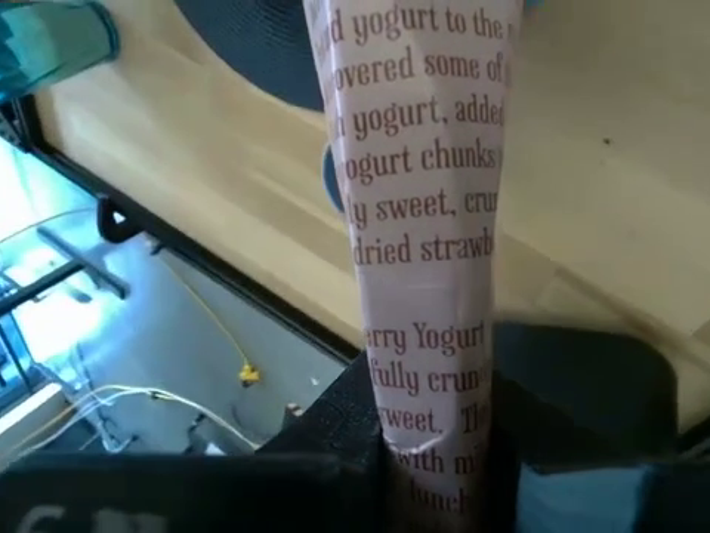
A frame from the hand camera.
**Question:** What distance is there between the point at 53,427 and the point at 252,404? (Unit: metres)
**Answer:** 3.004

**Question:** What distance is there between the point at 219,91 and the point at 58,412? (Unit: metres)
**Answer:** 5.358

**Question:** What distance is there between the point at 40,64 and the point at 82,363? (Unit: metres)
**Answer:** 4.465

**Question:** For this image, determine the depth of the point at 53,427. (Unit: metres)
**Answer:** 4.686

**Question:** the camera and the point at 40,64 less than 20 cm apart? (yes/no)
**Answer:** No.

